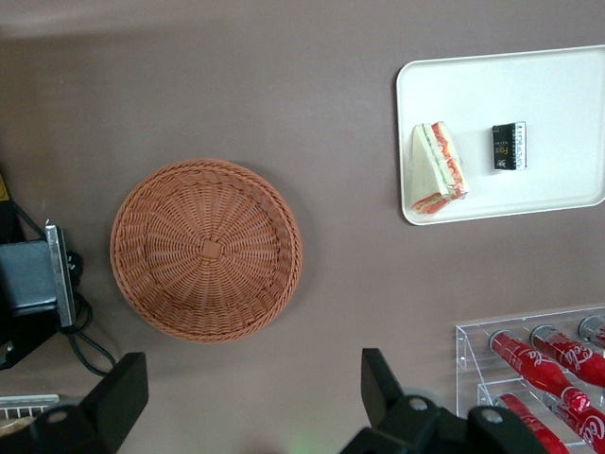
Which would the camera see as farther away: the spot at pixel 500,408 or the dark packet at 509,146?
dark packet at 509,146
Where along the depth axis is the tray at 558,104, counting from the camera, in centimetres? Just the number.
61.6
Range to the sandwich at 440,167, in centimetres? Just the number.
53.9
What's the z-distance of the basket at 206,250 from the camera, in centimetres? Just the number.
60.7
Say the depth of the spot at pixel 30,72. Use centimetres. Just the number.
55.1
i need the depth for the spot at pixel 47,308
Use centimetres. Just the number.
56.1
